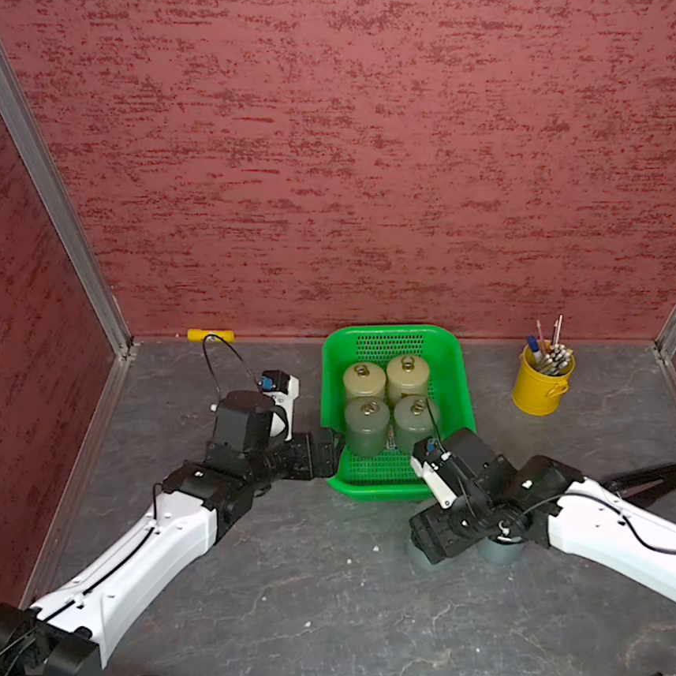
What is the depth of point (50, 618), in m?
0.439
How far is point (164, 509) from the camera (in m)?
0.563
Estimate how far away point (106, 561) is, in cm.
49.6
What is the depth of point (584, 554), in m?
0.544
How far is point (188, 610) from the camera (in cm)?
87.6
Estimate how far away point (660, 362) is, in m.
1.240
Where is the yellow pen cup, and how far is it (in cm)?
(535, 391), 106.1 cm
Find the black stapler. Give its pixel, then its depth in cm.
(660, 479), 99.8 cm
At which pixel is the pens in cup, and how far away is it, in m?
(553, 358), 0.976 m
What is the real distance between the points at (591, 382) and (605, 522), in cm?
70.6
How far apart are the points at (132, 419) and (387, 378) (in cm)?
50.6
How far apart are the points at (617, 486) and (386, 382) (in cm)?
44.5
